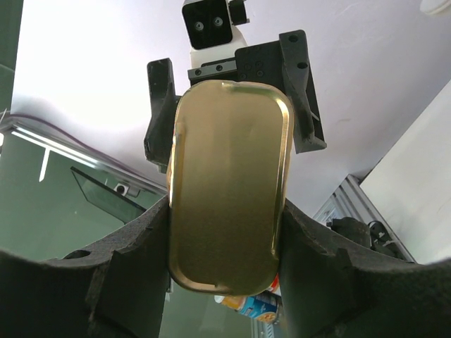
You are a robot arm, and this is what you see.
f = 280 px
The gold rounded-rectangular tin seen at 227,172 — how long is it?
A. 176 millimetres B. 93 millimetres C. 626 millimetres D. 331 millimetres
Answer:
B
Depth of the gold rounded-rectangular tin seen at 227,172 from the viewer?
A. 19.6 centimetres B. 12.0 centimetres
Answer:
B
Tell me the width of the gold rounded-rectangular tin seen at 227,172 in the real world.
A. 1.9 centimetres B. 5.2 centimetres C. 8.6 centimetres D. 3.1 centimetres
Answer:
B
